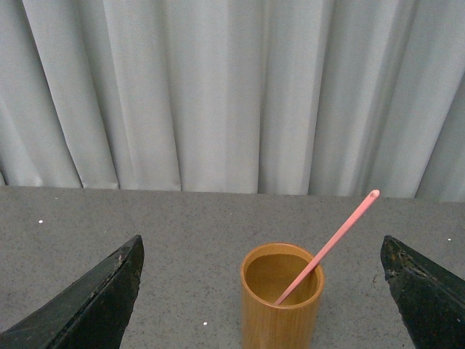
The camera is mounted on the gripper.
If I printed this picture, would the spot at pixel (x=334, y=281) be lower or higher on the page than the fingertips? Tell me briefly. In the picture, the spot at pixel (x=334, y=281) appears lower than the fingertips.
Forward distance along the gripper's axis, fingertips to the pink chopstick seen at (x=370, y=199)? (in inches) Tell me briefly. About 5.2 inches.
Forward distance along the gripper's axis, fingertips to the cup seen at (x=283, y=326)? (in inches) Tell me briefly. About 3.5 inches.
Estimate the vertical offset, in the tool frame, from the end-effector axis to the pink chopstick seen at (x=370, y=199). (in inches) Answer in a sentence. Move 2.8 inches down.
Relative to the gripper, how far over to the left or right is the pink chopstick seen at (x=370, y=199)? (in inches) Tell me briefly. About 4.4 inches to the right.
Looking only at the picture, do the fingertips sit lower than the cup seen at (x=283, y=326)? No.
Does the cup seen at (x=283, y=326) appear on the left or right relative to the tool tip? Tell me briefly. Right, that's it.
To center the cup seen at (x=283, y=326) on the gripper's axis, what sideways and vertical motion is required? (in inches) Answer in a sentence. It's 1.6 inches to the right and 7.4 inches down.
